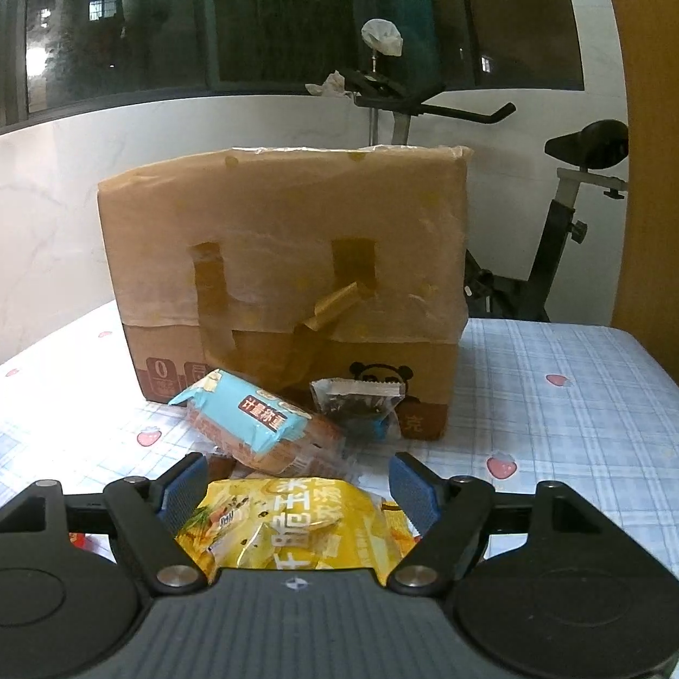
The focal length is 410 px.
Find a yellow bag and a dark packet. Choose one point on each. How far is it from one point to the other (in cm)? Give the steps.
Yellow bag: at (294, 526), depth ≈ 15.7 cm
Dark packet: at (360, 407), depth ≈ 27.3 cm
Gap in the image plane ≈ 5.7 cm
Depth gap = 27.3 - 15.7 = 11.6 cm
Straight-line distance = sqrt(gap in the image plane^2 + depth gap^2) = sqrt(5.7^2 + 11.6^2) = 12.9 cm
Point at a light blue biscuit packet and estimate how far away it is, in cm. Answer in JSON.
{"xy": [246, 418], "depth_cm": 23.4}
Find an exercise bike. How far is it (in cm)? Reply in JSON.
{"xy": [567, 220], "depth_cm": 78.1}
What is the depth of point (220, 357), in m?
0.332
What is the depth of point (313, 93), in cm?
135.6
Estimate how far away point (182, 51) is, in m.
1.124
